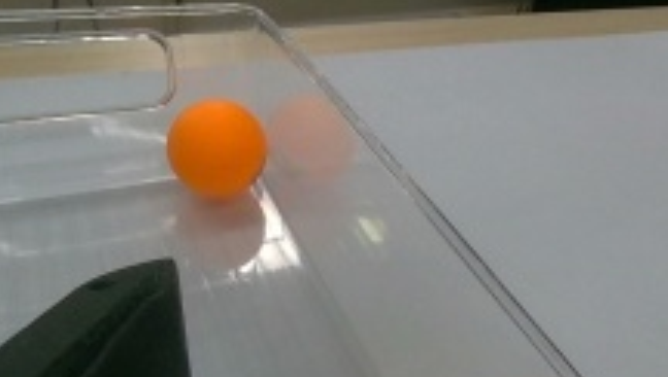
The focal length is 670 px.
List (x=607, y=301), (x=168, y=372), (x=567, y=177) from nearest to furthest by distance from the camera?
1. (x=168, y=372)
2. (x=607, y=301)
3. (x=567, y=177)

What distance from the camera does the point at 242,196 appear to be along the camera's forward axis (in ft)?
1.008

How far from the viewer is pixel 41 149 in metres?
0.310

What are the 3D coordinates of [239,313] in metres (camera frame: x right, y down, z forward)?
(-0.034, 0.046, 0.247)

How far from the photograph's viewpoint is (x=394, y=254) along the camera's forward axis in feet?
0.658

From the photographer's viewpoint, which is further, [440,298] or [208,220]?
[208,220]

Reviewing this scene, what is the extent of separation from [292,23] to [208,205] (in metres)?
1.389

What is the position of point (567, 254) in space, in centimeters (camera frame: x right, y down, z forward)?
(10.3, 2.9, 28.6)

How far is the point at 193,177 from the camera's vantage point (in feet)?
0.927

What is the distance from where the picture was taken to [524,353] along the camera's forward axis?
0.142 metres

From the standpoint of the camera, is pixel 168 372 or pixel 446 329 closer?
pixel 168 372

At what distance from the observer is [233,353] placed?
0.758 feet

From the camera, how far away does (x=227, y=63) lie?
0.298m

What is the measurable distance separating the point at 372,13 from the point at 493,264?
1.497 m

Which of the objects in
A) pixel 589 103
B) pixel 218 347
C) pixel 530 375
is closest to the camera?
pixel 530 375

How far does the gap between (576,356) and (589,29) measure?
1.452ft

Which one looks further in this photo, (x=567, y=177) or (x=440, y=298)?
(x=567, y=177)

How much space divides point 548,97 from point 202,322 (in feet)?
0.907

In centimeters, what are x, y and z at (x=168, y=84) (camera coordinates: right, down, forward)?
(-6.7, -4.2, 29.4)

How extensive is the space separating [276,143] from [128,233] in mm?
70

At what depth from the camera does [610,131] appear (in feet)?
1.278

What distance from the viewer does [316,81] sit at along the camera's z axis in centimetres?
23.0

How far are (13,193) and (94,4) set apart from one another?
124.9 cm
